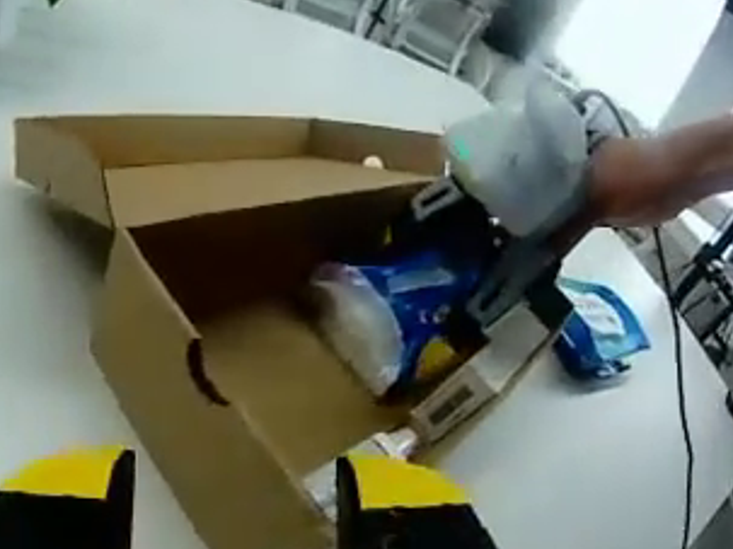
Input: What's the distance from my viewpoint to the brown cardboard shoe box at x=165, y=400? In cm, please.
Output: approximately 19.8 centimetres
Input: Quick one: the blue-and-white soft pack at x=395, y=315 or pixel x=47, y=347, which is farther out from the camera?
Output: the blue-and-white soft pack at x=395, y=315
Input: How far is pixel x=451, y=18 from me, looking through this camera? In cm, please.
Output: approximately 298.0 centimetres
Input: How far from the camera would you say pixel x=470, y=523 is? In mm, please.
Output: approximately 85 millimetres
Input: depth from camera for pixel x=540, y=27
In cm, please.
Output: approximately 311.9 centimetres
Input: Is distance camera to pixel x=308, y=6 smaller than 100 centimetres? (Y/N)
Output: N
